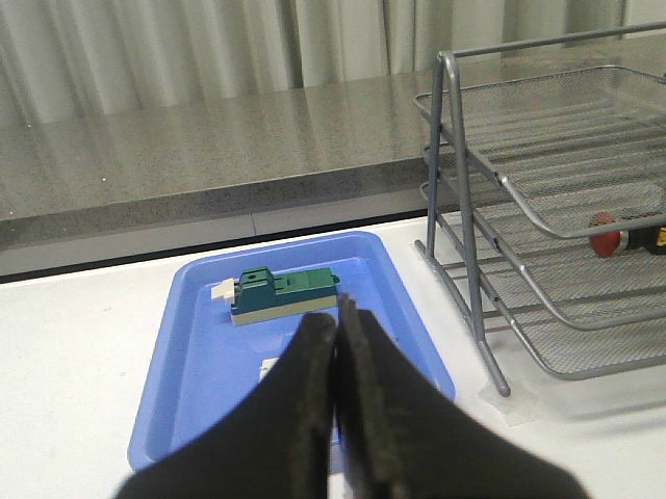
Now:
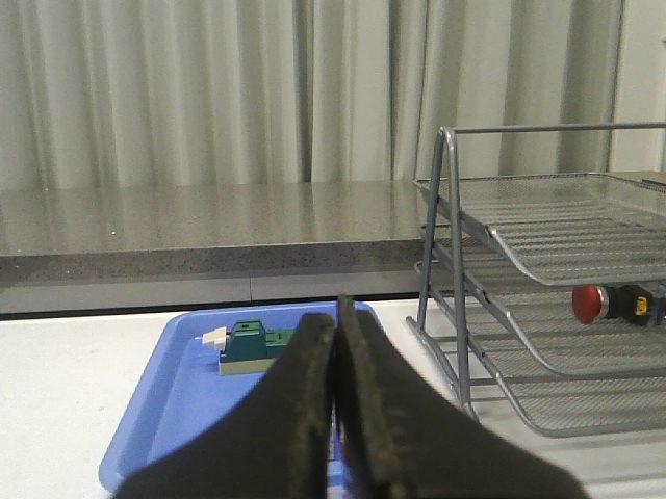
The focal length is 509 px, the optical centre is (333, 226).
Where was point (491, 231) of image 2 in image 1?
[501, 179]
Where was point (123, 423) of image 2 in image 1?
[144, 398]
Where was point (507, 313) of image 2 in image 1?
[521, 267]
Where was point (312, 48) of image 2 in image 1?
out of view
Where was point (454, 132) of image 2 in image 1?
[454, 57]
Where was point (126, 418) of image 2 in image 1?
[147, 392]
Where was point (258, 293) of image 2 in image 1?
[262, 228]
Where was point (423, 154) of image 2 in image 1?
[421, 42]
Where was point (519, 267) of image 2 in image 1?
[533, 219]
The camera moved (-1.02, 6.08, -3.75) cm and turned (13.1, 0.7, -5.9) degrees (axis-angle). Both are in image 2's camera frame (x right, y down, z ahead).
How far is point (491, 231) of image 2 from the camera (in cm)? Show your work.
Match in image 1: (501, 179)
Lens distortion: small
Corrected for the turn = (501, 179) rotated by (-13.1, -0.7, 5.9) degrees = (494, 313)
Parallax in y = 313 - 231 = 82 px
Pixels from centre = 313 - 226 = 87 px
Depth = (focal length × move down - pixels from centre × move ahead) / parallax = (509 × 6.08 - 87 × (-3.75)) / 82 = (3094.72 - (-326.25)) / 82 = 3420.97 / 82 = 41.7 cm
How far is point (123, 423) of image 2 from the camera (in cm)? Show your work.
Match in image 1: (144, 398)
Lens distortion: small
Corrected for the turn = (144, 398) rotated by (-13.1, -0.7, 5.9) degrees = (91, 518)
Parallax in y = 518 - 423 = 95 px
Pixels from centre = 518 - 226 = 292 px
Depth = (focal length × move down - pixels from centre × move ahead) / parallax = (509 × 6.08 - 292 × (-3.75)) / 95 = (3094.72 - (-1095)) / 95 = 4189.72 / 95 = 44.1 cm
